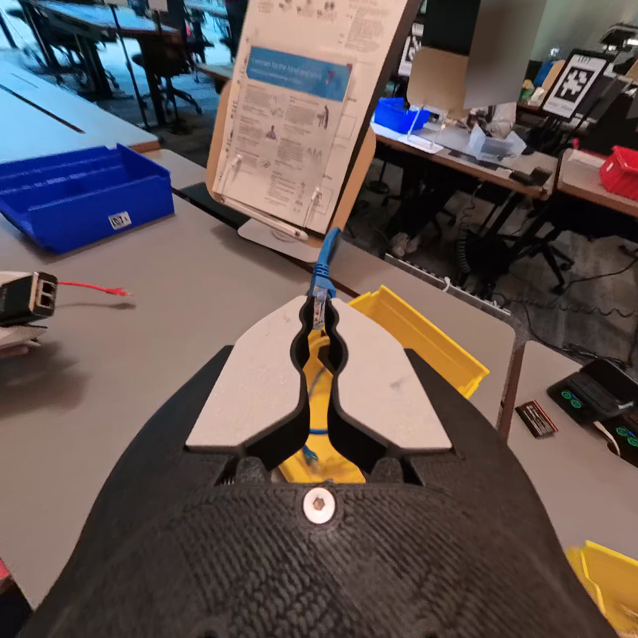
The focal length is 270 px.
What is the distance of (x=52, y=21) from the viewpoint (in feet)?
8.458

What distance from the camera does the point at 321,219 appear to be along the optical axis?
1.721 feet

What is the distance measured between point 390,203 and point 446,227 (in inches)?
22.20

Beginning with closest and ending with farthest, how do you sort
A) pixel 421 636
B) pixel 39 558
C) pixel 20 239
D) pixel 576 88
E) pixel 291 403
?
pixel 421 636
pixel 291 403
pixel 39 558
pixel 20 239
pixel 576 88

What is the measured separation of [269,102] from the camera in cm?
50.7

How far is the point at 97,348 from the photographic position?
16.83 inches

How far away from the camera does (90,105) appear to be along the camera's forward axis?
1040mm

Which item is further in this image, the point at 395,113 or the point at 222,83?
the point at 222,83

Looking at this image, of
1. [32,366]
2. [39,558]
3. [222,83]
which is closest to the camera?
[39,558]

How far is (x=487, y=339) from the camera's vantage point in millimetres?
566

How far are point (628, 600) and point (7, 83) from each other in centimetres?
216.6

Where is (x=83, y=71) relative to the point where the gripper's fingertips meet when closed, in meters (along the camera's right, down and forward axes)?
(-3.008, -3.148, 3.275)

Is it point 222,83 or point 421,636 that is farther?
point 222,83

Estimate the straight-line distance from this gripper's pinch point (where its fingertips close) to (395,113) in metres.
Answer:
1.846

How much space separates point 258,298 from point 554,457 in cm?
57.7

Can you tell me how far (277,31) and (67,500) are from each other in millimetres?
771

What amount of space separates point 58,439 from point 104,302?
24.3 cm

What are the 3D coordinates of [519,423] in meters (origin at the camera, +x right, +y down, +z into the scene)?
(0.343, 0.179, 0.457)

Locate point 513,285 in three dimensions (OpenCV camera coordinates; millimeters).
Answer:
(1427, -247, 1963)

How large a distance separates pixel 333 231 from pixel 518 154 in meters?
1.735

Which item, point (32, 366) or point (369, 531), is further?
point (32, 366)

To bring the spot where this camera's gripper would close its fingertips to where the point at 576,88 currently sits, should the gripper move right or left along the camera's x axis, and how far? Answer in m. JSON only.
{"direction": "right", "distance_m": 1.567}

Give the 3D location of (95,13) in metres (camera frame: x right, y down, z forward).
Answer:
(-2.083, -2.849, 2.498)

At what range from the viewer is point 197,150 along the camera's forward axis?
272.5 cm

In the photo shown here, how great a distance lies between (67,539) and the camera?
285mm

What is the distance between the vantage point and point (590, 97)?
229.4cm

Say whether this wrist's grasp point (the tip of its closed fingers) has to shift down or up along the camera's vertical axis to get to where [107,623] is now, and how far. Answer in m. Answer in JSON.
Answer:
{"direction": "down", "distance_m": 0.051}
